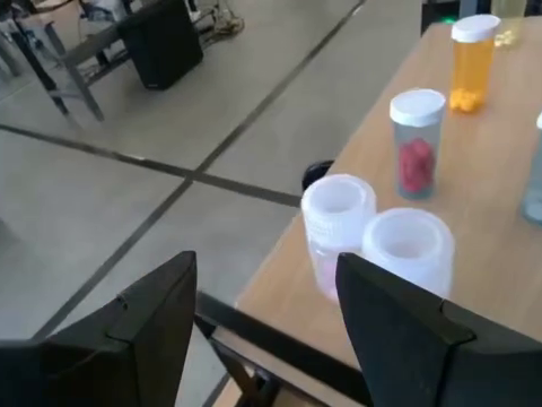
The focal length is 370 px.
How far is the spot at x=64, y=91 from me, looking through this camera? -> Approximately 3.09 m.
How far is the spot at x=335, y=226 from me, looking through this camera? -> Approximately 0.16 m.
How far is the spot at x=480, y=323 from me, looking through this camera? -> Approximately 0.07 m.
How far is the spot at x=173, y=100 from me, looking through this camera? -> Approximately 2.89 m.
